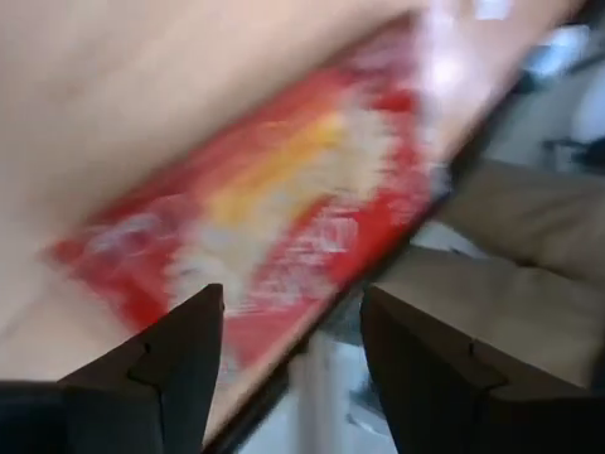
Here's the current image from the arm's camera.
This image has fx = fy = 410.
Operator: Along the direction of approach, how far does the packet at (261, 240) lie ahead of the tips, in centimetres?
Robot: 6.6 cm
